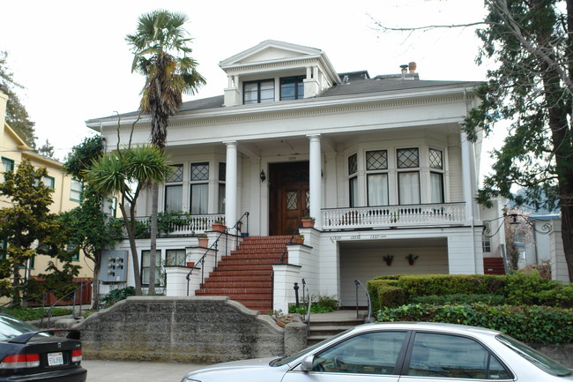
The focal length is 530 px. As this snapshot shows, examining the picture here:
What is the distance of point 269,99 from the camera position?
2103cm

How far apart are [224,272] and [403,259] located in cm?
668

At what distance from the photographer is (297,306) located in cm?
1441

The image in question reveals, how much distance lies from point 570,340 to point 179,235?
13718 mm

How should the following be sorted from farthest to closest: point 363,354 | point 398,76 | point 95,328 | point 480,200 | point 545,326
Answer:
1. point 398,76
2. point 480,200
3. point 95,328
4. point 545,326
5. point 363,354

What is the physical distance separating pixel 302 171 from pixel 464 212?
6894 millimetres

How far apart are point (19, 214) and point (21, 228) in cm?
58

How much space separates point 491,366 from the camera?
4.61 meters

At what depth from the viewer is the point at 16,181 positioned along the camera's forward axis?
16.9 m

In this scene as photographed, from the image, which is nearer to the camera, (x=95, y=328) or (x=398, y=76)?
(x=95, y=328)

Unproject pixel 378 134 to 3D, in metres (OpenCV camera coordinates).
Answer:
(3.44, -2.11, 19.67)

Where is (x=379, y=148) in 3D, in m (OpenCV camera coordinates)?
(3.48, -1.58, 19.69)

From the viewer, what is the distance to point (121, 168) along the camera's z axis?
50.6ft

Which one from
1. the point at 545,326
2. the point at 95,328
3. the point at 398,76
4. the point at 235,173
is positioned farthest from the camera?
the point at 398,76

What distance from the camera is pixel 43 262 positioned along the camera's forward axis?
27.9 meters

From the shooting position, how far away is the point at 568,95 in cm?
1178

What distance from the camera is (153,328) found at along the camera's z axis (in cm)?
1136

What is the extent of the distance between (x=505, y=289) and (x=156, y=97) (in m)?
12.4

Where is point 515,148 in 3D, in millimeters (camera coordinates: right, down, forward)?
(5375, -994, 12375)

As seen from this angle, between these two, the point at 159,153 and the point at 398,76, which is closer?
the point at 159,153

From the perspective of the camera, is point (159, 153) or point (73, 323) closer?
point (73, 323)

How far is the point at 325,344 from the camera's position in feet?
16.9

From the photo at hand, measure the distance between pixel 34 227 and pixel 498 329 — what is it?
1399 centimetres
